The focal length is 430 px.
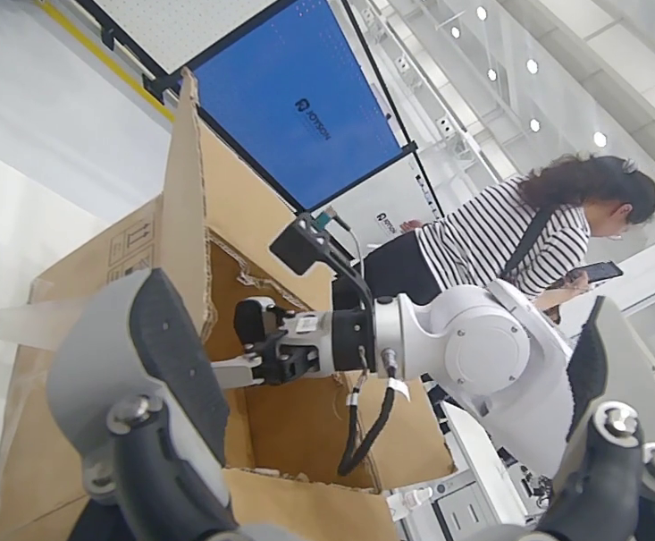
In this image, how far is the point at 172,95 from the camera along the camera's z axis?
8.567 feet

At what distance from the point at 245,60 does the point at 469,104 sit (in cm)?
461.6

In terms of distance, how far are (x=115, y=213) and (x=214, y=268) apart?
1.45 m

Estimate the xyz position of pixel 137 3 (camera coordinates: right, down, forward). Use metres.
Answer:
(-0.921, -1.291, 2.150)

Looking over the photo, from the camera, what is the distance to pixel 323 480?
50.8cm

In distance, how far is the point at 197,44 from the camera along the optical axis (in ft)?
7.87

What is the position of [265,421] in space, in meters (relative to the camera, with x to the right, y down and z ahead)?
(-0.083, 0.206, 0.589)

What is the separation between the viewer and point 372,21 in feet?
20.84

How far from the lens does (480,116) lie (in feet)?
20.13

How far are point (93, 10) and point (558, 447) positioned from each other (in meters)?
2.60

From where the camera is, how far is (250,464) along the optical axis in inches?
21.67

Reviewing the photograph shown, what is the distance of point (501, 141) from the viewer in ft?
19.80

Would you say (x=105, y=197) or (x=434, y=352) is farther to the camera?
(x=105, y=197)

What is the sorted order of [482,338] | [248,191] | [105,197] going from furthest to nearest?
[105,197] > [248,191] > [482,338]

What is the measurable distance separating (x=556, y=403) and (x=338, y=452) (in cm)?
27.4

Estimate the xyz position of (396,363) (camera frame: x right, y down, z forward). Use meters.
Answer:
(0.059, 0.079, 0.358)

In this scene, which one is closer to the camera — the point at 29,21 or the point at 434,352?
the point at 434,352

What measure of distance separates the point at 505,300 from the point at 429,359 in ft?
0.29

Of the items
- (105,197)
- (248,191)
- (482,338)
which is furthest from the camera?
(105,197)

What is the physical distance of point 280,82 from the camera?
2.74 m

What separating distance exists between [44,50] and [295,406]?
6.425ft

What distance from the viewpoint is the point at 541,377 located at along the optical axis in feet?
1.12

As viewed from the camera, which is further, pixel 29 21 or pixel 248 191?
pixel 29 21
